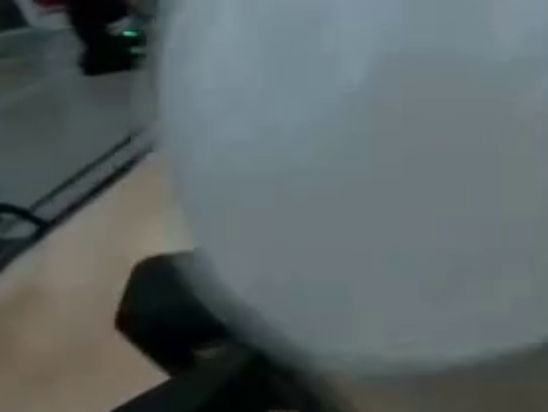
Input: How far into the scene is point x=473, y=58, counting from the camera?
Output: 6.4 cm
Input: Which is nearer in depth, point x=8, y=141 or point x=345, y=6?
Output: point x=345, y=6
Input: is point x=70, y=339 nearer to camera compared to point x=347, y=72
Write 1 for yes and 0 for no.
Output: 0
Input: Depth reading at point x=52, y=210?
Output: 46.0 cm
